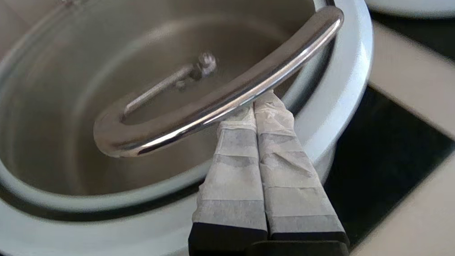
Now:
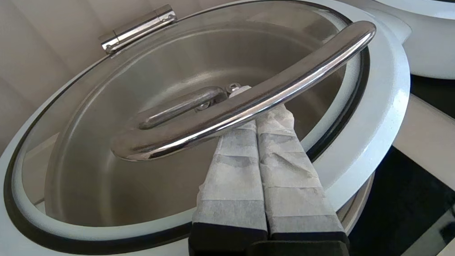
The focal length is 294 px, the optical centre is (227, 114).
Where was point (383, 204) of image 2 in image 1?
[364, 146]
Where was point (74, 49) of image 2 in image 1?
out of view
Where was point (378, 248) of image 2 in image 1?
[357, 190]
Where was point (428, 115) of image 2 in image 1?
[412, 54]
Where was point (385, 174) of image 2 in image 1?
[365, 116]
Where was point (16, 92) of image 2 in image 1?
out of view
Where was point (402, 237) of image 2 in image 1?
[382, 177]
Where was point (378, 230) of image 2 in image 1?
[357, 171]
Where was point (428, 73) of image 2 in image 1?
[412, 9]
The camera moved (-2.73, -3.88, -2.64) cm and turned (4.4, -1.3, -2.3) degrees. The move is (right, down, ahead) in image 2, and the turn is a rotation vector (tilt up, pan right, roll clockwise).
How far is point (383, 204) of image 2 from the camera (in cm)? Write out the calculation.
Match in image 1: (364, 146)
Lens distortion: small
With the camera's turn undone = (364, 146) rotated by (-4.4, 1.3, 2.3) degrees = (372, 175)
Shift in y = 175 − 204 = -29 px
Pixels from centre = 175 − 114 = 61 px
Depth = (focal length × move down − pixels from centre × move ahead) ÷ shift = (294 × (-3.88) − 61 × (-2.64)) ÷ (-29) = (-1140.72 − (-161.04)) ÷ (-29) = -979.68 ÷ (-29) = 33.8 cm
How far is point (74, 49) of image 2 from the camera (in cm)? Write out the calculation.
Match in image 1: out of view, so can't triangulate
Depth by eye ≈ 43.2 cm
